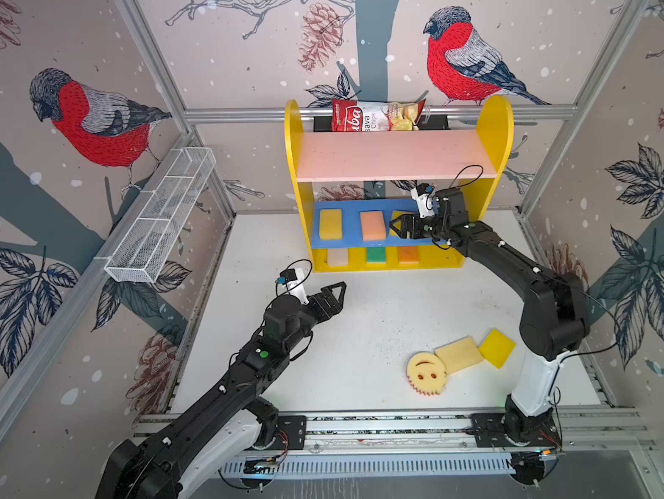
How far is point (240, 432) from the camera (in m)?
0.59
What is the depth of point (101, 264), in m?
0.63
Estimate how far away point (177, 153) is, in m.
0.89
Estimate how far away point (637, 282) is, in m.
0.76
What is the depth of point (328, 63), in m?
0.87
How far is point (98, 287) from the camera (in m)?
0.61
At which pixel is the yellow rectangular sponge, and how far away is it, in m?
(330, 224), 0.976 m
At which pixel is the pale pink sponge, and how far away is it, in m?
(337, 257), 1.048 m
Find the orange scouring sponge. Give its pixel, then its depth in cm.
(408, 255), 106.2 cm
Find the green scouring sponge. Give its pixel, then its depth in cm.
(375, 255), 106.7 cm
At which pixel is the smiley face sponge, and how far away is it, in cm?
(427, 373), 81.4 cm
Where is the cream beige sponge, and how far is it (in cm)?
(460, 354), 85.8 cm
